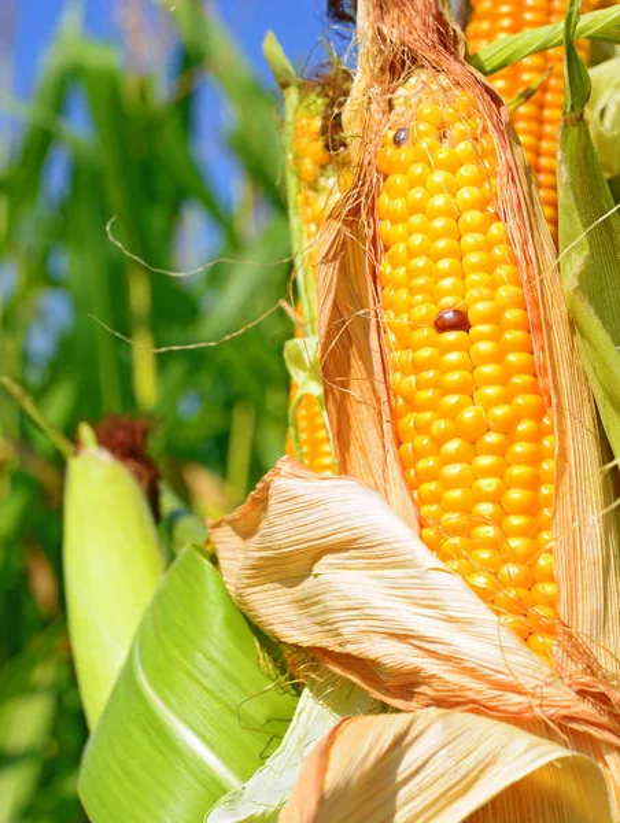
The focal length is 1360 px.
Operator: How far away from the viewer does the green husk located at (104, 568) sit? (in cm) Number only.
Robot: 58.4
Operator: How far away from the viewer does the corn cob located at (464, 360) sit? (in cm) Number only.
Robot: 42.1
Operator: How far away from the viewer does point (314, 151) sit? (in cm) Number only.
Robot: 53.9
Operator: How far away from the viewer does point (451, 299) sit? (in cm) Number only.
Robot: 42.4
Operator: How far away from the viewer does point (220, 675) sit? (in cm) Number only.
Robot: 48.3
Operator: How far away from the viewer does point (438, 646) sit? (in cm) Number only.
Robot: 38.8
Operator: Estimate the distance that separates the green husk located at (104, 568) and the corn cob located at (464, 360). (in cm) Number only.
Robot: 22.8
